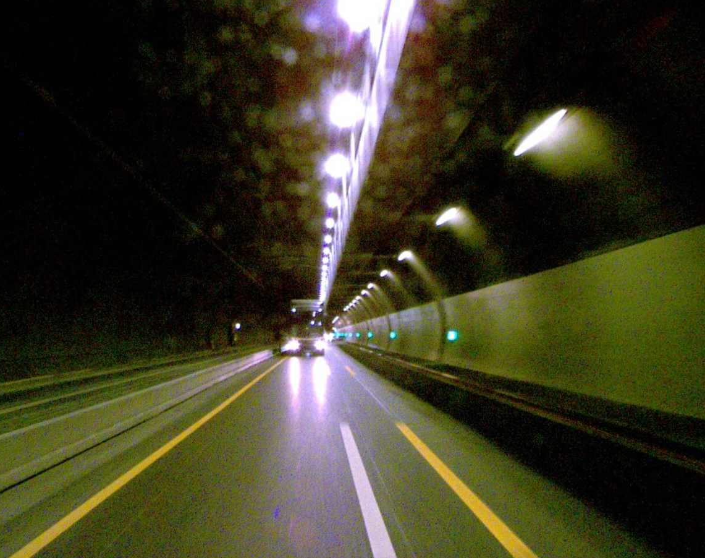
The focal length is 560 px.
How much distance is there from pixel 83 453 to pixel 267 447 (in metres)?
2.56

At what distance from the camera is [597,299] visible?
1259 cm

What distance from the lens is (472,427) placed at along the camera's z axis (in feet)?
31.7

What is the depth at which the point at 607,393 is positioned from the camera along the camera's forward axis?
11.7 meters

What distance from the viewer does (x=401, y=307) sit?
3950 centimetres

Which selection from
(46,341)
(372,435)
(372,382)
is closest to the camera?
(372,435)

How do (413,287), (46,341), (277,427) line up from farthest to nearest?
(413,287) > (46,341) > (277,427)

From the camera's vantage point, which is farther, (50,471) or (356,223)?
(356,223)

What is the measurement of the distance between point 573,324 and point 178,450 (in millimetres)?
9904

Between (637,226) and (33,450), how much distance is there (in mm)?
10100

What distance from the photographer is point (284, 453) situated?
7.67 meters

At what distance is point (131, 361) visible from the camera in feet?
101

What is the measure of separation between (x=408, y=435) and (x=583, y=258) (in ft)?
20.8

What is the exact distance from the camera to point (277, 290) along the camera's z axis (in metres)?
77.2

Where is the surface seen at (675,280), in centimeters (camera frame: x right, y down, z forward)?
(538, 7, 990)

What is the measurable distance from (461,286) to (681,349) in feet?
43.9

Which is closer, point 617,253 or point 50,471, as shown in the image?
point 50,471

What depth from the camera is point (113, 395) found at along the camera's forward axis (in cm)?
1513

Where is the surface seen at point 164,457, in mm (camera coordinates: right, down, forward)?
(-2626, 2472, 7435)

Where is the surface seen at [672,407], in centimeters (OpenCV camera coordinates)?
(527, 216, 956)

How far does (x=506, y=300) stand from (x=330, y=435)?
10817 mm

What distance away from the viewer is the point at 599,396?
1199 cm

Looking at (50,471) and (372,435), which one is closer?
(50,471)
